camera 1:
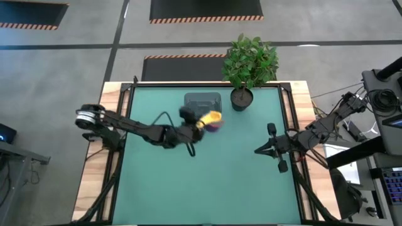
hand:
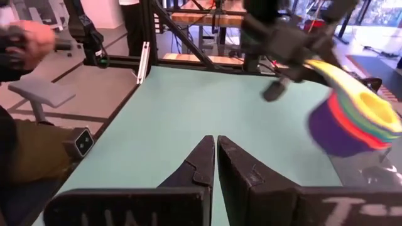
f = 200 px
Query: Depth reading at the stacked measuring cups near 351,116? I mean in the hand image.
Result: I'd estimate 8.9 inches.
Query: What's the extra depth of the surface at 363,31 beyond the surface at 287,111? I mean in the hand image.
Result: Around 125.0 inches deeper.
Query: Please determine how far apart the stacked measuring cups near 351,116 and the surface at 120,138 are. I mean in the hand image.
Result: They're about 16.7 inches apart.
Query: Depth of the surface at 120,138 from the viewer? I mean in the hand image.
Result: Somewhere near 18.1 inches.
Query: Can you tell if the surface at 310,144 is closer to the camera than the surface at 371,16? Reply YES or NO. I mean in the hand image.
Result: YES
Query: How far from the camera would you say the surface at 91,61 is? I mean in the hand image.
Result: 29.3 inches, roughly.
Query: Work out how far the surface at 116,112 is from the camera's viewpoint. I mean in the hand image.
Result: Maybe 21.3 inches.
